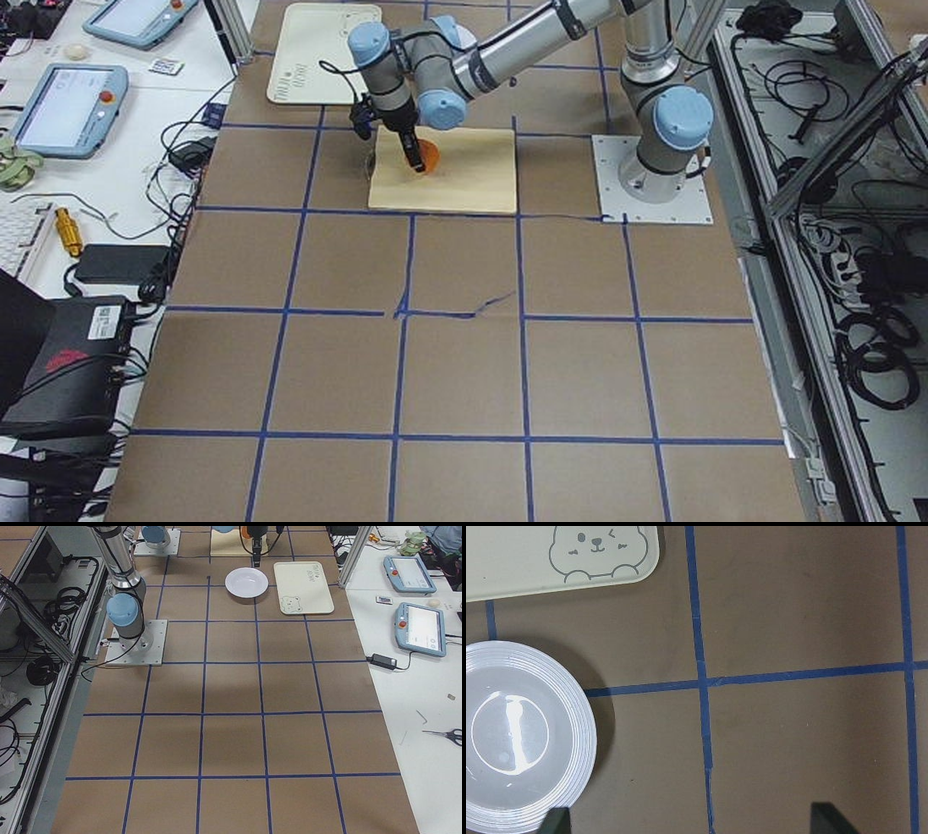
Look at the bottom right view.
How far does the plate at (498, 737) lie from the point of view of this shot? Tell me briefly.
It's roughly 47.9 cm from the lens.
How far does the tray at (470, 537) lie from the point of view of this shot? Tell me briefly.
It's roughly 46.5 cm from the lens.
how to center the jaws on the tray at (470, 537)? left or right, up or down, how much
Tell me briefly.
Needs 23.6 cm left and 18.2 cm up to point at the tray at (470, 537).
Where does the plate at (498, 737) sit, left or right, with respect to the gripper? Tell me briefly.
Left, no doubt.
